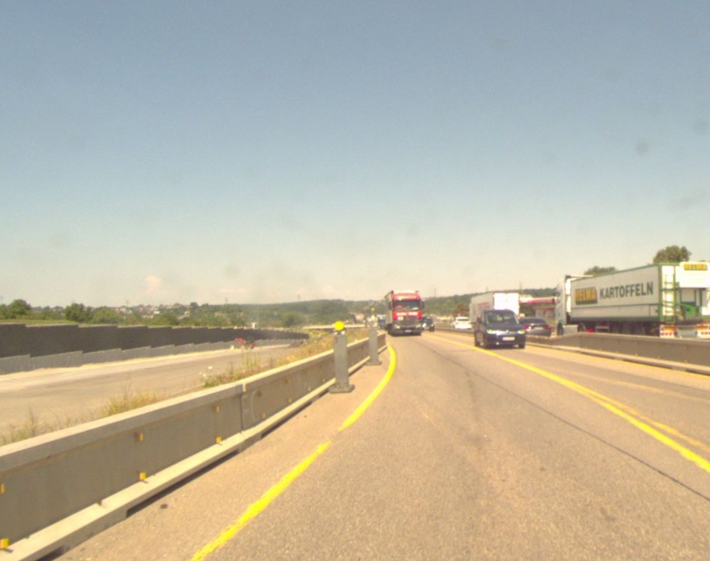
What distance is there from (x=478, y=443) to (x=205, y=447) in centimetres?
317

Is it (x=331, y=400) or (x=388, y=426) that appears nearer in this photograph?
(x=388, y=426)

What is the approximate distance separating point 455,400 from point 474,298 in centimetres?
5920

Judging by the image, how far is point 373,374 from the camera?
17808 mm

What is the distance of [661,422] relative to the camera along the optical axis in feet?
25.1

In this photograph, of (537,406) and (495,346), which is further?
(495,346)

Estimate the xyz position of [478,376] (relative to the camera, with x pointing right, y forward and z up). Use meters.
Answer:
(3.24, 15.13, -2.46)

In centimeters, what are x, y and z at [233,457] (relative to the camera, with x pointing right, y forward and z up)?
(-128, 747, -206)

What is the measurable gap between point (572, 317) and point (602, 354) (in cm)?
1508

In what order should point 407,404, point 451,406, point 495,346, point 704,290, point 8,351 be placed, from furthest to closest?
1. point 8,351
2. point 495,346
3. point 704,290
4. point 407,404
5. point 451,406

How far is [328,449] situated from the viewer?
8.00 metres

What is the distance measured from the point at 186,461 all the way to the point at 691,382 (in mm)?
10289

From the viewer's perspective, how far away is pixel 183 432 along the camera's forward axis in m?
6.68

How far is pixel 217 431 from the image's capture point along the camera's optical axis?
7343mm

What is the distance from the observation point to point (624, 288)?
1018 inches

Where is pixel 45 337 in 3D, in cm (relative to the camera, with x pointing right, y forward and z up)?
(-2889, 6942, -592)

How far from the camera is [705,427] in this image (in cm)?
712

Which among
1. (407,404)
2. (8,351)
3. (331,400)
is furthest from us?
(8,351)

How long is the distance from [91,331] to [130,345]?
10.7 meters

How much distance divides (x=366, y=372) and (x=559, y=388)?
25.0 feet

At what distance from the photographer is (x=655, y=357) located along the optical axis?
14.9 metres

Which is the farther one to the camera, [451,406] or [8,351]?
[8,351]

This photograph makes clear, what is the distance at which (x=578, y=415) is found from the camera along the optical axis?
28.6ft
